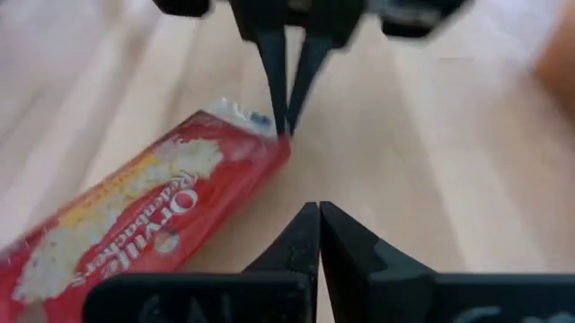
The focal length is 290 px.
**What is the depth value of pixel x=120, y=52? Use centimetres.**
28.2 centimetres.

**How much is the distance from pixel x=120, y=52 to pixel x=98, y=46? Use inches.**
1.1 inches.

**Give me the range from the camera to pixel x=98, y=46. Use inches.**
11.3 inches.

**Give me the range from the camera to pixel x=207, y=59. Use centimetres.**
27.4 centimetres.

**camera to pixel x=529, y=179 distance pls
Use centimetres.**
19.7 centimetres.

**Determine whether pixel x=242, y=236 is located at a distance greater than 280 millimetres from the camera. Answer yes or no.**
No.

